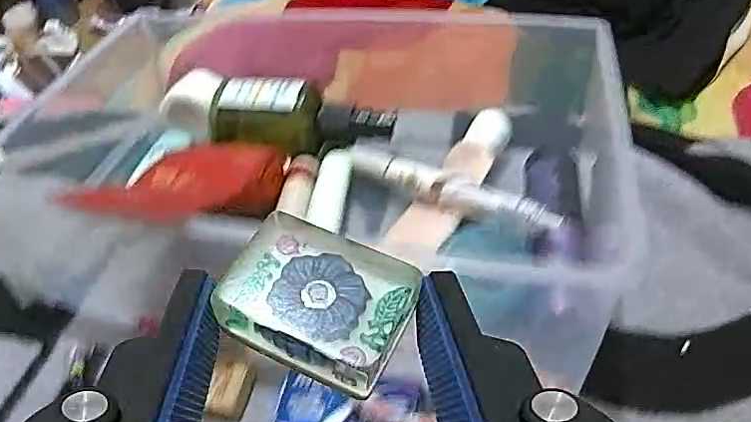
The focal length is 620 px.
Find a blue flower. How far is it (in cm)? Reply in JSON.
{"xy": [321, 297], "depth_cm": 11.6}
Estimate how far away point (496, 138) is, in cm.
29.2
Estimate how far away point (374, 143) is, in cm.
31.6
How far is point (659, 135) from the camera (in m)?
0.28
